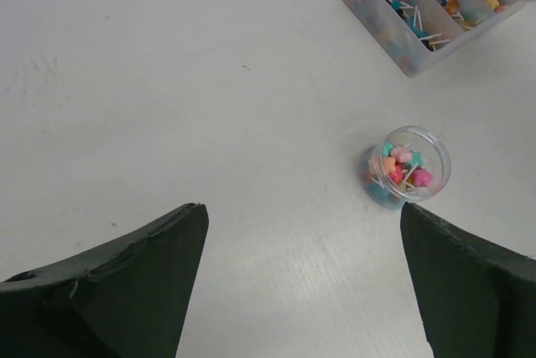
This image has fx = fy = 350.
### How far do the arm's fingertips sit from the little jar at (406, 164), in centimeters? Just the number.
28

